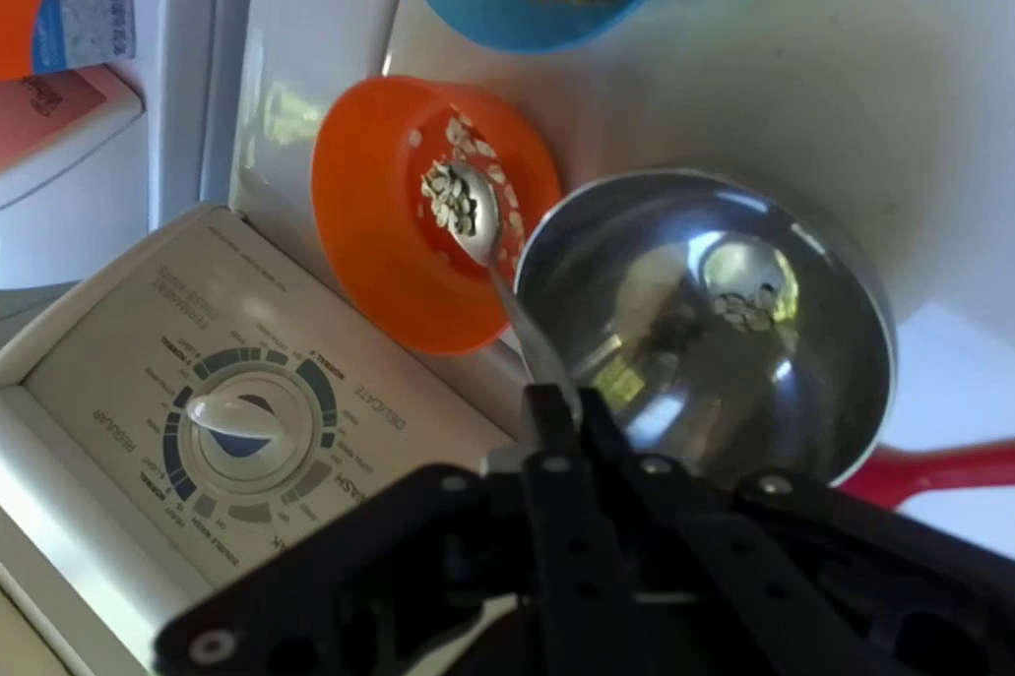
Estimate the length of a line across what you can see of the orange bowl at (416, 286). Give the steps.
Physical span ≈ 11.7 cm
Opposite edges: (373, 321), (472, 86)
Apparent span = sqrt((472 - 373)^2 + (321 - 86)^2) = 255 px
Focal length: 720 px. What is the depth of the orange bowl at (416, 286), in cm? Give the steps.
Depth = focal length * physical span / apparent span = 720 * 11.7 / 255 = 33.0 cm
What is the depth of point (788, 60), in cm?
23.1
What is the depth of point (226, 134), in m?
0.514
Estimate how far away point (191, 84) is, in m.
0.466
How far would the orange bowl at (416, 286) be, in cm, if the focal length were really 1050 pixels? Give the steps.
Depth = focal length * physical span / apparent span = 1050 * 11.7 / 255 = 48.2 cm
